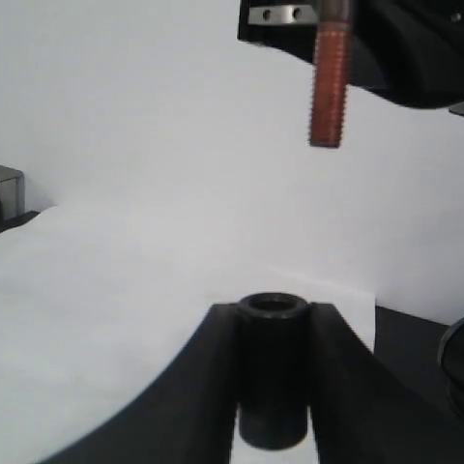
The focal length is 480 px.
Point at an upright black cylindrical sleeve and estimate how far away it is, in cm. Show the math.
Location: (270, 386)
Endpoints: (240, 371), (308, 371)
Span in pixels = 308 − 240 = 68 px
Physical span ≈ 1.5 cm
Depth = focal length × physical span ÷ span in pixels = 480 × 1.5 ÷ 68 = 10.6 cm
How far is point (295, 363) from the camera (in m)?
0.10
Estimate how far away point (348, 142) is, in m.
0.69
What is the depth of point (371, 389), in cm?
7.8
